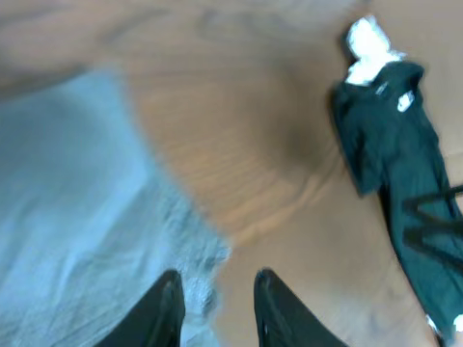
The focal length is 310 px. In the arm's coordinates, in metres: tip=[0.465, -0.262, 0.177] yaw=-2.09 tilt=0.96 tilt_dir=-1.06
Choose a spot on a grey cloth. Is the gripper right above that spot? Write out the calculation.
Grey cloth: pixel (55, 221)
Going straight down, the gripper lands at: (72, 279)
Offset right in the image: about -0.018 m
Offset up in the image: about 0.042 m
Image right, in the arm's axes = (cos(yaw), sin(yaw)) = (cos(-2.09), sin(-2.09)) = (-0.496, -0.868)
Image up, in the arm's axes = (-sin(yaw), cos(yaw)) = (0.868, -0.496)
Move = offset right * image right + offset up * image up = -0.018 * (-0.496, -0.868) + 0.042 * (0.868, -0.496) = (0.045, -0.005) m
Target = tip + move = (0.465, -0.262) + (0.045, -0.005) = (0.510, -0.267) m
Length of the move = sqrt(0.045^2 + (-0.005)^2) = 0.045 m
Lined up (within 0.02 m)? 0.045 >= 0.02, so no
